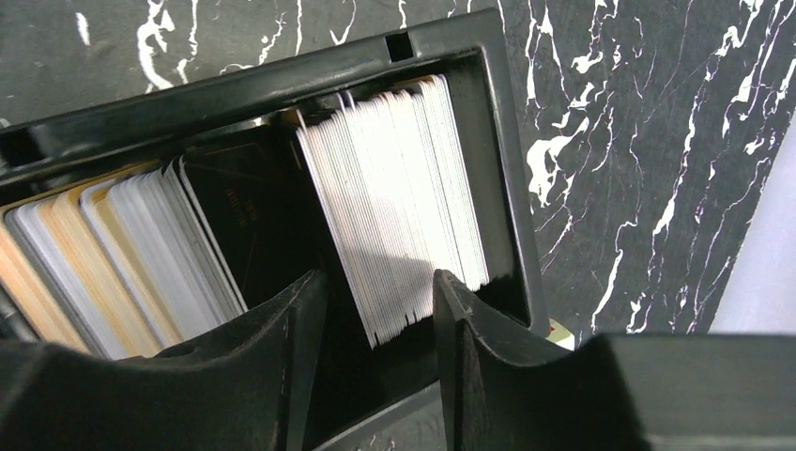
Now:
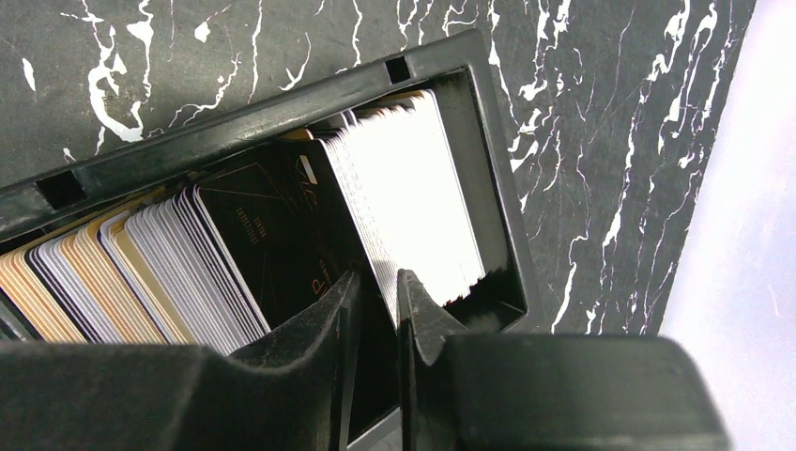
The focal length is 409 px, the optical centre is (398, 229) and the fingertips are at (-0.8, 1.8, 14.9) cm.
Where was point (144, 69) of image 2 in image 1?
[190, 27]
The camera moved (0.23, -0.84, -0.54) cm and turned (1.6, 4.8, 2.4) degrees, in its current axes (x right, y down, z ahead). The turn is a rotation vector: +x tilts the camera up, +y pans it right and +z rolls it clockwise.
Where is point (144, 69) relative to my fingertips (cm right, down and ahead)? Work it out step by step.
Same point in image 1: (190, 27)
Lens distortion: small
Without the rotation = (190, 27) rotated by (-1.6, -4.8, -2.4) degrees = (140, 41)
Disparity in y = 41 - 69 = -28 px
Pixels from centre = 41 - 229 = -188 px
Depth = (focal length × move down - pixels from centre × move ahead) / disparity = (409 × (-0.84) - (-188) × (-0.54)) / (-28) = (-343.56 - 101.52) / (-28) = -445.08 / (-28) = 15.9 cm
Right of the camera ≈ -10.1 cm
Down from the camera ≈ -6.3 cm
Offset = (right, down, depth) - fingertips = (-10.1, -6.3, 15.9) - (-0.8, 1.8, 14.9) = (-9.3, -8.1, 1.0) cm
Would closing now pinch that exact spot? no
